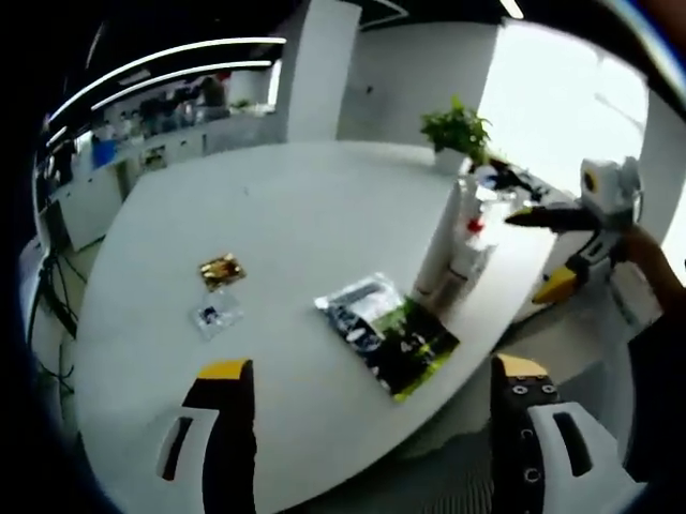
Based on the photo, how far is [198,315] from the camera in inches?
9.08

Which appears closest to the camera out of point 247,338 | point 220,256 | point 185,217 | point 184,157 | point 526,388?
point 526,388

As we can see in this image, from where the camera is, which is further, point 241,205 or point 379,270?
point 241,205

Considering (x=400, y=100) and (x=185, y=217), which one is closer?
(x=185, y=217)

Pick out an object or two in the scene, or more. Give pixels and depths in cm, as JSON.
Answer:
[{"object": "tube", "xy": [440, 251], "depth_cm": 24.1}, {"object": "potted plant", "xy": [455, 129], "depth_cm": 81.2}, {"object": "red-capped bottle", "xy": [473, 240], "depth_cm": 23.7}]

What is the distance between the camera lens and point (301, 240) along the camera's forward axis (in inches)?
15.08

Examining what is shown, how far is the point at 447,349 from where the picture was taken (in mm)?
254

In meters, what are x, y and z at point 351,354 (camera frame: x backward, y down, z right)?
(-0.237, 0.101, -0.014)

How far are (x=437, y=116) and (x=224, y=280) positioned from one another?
1062mm

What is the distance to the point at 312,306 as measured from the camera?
0.921 feet

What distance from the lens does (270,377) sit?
0.651 ft

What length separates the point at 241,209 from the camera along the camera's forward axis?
437 millimetres

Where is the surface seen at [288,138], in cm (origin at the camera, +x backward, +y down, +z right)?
(-230.2, -148.3, -89.0)

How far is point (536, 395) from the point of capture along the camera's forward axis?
0.195 feet

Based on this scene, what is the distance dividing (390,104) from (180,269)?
9.582 feet

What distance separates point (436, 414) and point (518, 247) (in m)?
0.511

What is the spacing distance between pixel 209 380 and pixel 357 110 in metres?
3.337

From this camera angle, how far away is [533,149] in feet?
4.828
